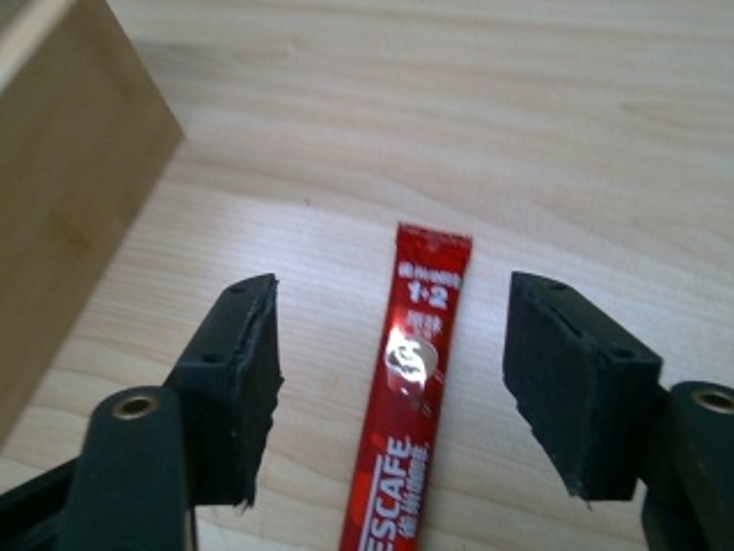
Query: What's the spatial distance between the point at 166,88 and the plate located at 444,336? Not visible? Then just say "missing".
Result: missing
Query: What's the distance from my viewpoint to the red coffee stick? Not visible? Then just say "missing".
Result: ~145 millimetres
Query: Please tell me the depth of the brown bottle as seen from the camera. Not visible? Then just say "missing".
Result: missing
